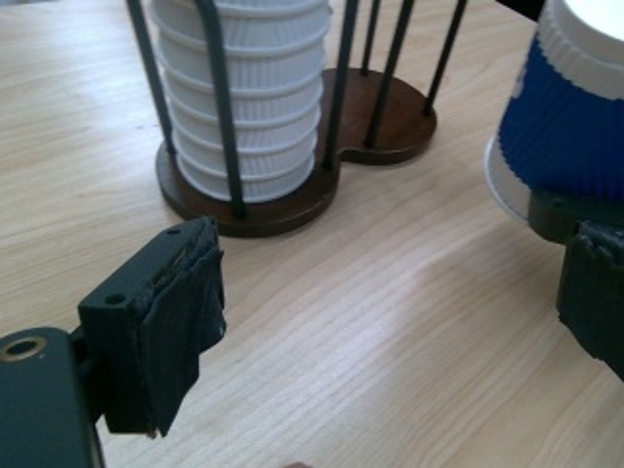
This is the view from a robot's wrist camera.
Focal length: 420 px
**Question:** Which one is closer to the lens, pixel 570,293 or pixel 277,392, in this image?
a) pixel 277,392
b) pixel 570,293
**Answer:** b)

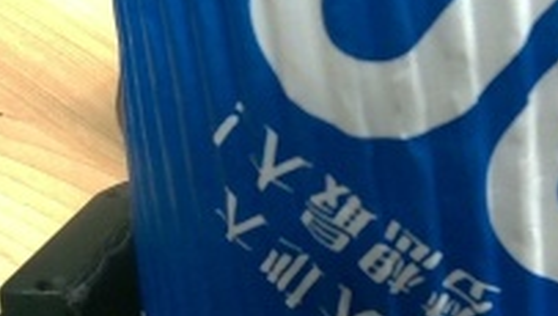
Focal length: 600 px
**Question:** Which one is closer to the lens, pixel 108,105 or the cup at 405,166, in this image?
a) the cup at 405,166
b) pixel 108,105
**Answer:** a)

